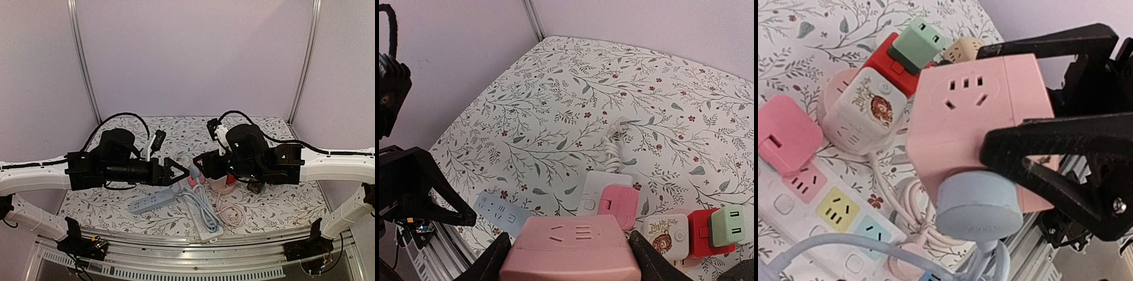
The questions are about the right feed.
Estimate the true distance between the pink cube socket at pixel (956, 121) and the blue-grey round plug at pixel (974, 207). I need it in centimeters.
Somewhere around 3.4 cm.

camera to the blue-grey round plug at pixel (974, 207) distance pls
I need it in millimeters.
I'd estimate 109 mm.

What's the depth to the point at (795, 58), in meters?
Close to 0.329 m.

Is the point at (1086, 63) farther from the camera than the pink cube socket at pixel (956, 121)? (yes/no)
yes

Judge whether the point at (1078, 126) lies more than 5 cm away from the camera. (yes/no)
yes

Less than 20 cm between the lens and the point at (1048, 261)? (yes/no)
no

